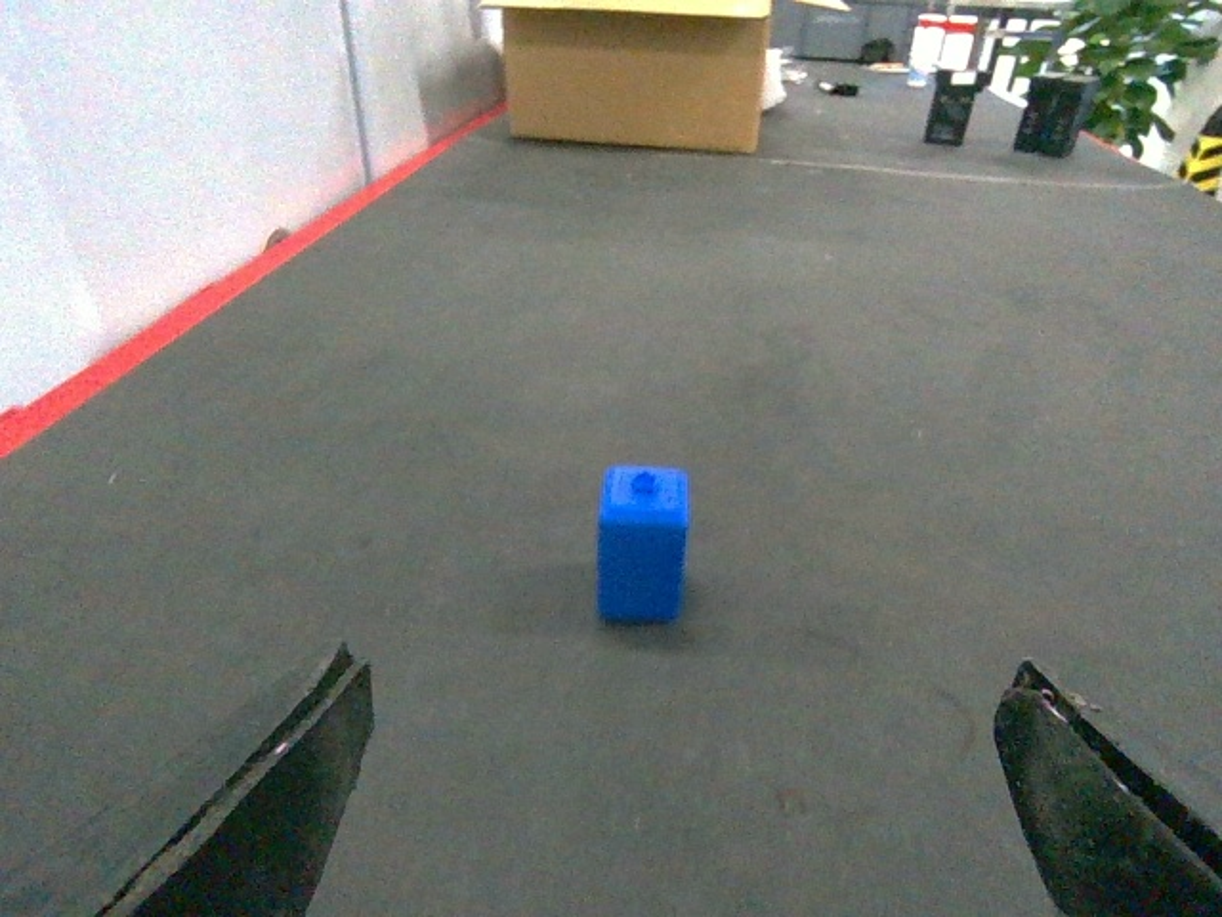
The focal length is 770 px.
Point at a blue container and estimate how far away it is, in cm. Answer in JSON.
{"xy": [642, 514], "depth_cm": 38.2}
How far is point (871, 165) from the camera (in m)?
1.35
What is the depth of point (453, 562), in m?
0.45
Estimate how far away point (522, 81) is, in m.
1.36
